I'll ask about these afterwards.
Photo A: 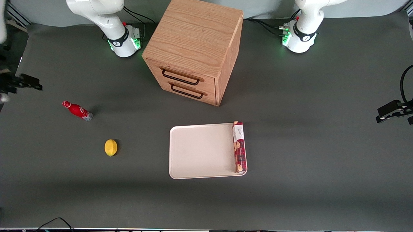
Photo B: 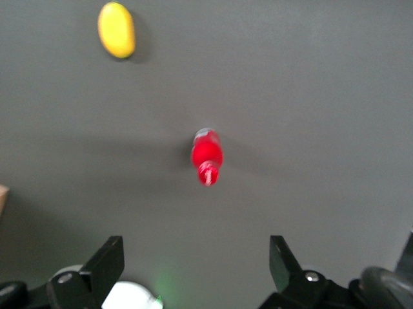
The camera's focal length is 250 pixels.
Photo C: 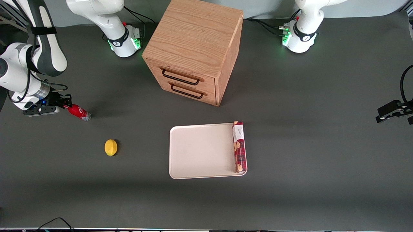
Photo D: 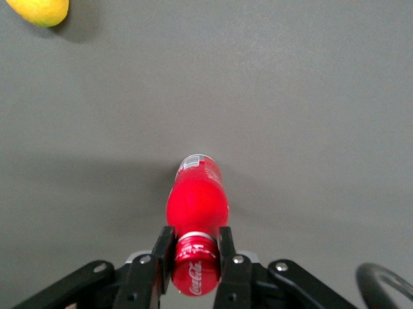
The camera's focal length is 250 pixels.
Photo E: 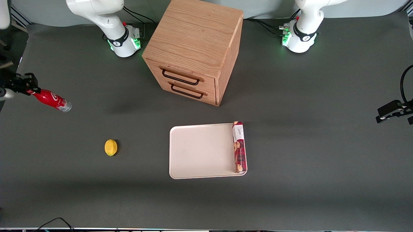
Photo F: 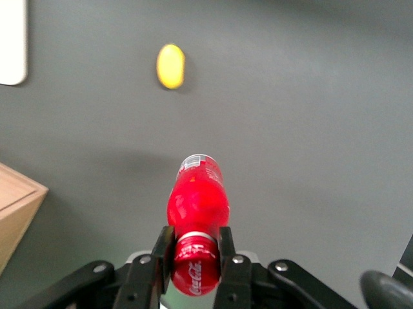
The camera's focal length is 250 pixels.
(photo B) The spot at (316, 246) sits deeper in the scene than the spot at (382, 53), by 13cm.
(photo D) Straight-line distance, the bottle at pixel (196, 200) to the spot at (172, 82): 16cm.
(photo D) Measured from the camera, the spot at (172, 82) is 28cm away.
